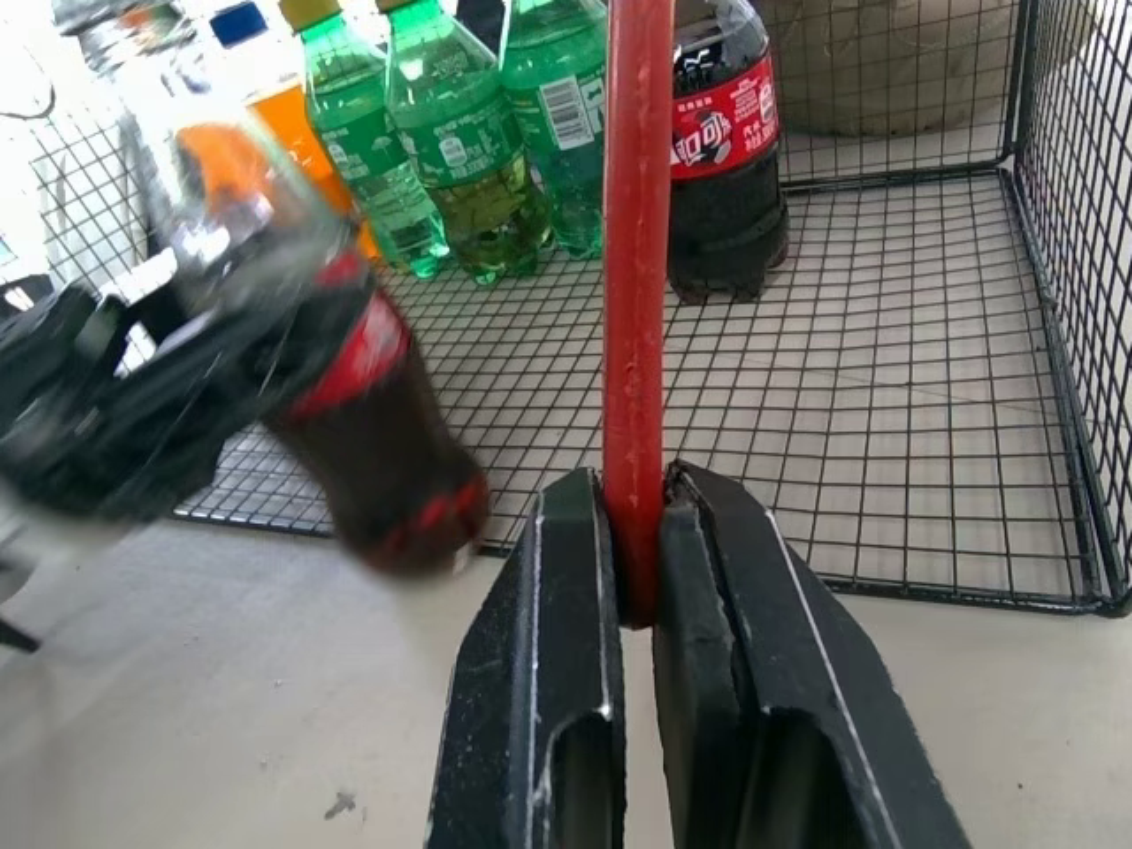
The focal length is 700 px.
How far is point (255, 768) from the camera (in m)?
0.208
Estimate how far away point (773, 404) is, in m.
0.254
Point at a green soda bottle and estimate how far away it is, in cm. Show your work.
Location: (450, 110)
Edge pixels: (410, 152), (511, 116)
Size in pixels = sqrt((511 - 410)^2 + (152 - 116)^2) = 107 px
Real size: about 5.3 cm
Distance from the camera = focal length * real size / size in pixels = 700 * 5.3 / 107 = 34.7 cm
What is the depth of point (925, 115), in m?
0.370
